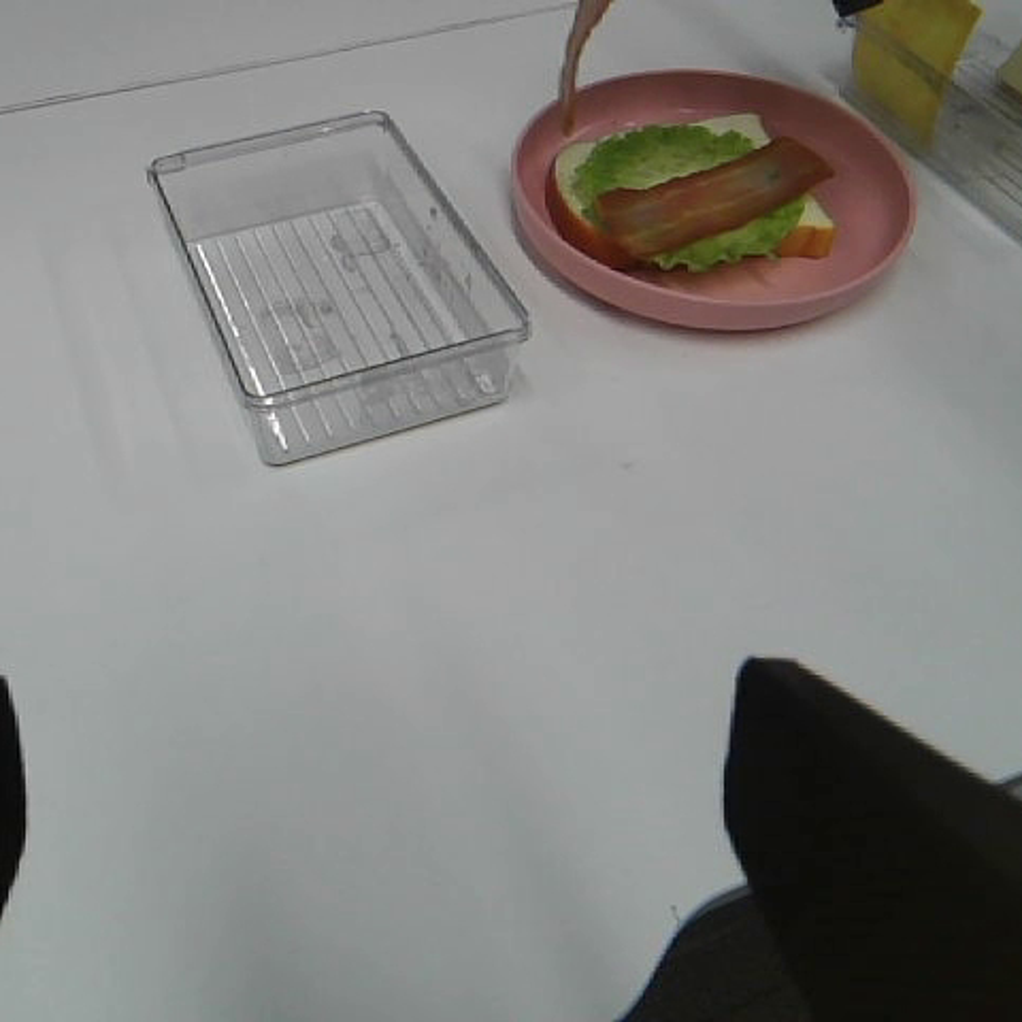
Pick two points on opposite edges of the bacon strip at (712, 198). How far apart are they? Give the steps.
Real span: about 12.3 cm
Opposite edges: (607, 231), (825, 163)
Apparent span = sqrt((825 - 607)^2 + (231 - 163)^2) = 228 px
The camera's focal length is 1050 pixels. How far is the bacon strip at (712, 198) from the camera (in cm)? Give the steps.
Distance = focal length * real span / apparent span = 1050 * 12.3 / 228 = 56.6 cm
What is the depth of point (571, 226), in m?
0.557
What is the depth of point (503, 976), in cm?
33.2
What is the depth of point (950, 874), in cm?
8.0
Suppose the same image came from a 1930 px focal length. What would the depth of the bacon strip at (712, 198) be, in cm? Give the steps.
Distance = focal length * real span / apparent span = 1930 * 12.3 / 228 = 104.1 cm
